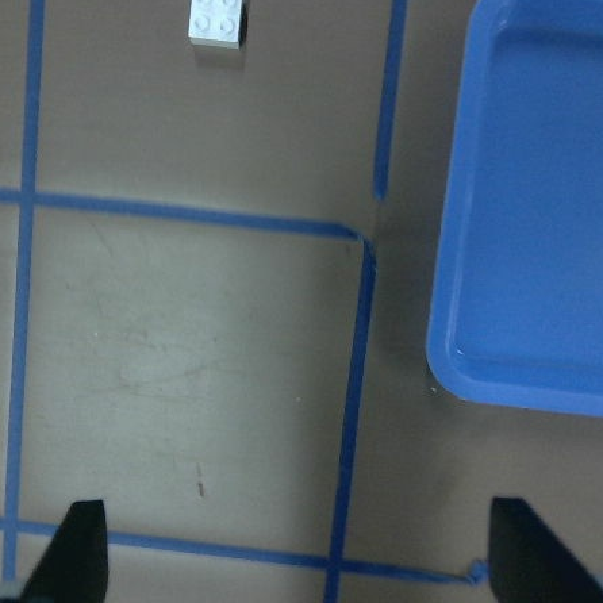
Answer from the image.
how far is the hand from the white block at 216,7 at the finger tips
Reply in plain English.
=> Distance from the fingertips to the white block at 216,7: 0.341 metres.
